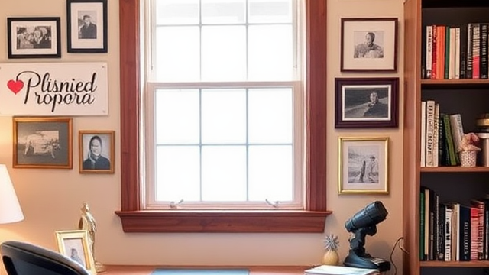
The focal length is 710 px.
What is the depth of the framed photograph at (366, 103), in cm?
295.3
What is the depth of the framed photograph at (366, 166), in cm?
296.3
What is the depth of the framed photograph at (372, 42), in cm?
294.7
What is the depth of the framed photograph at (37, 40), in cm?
304.9
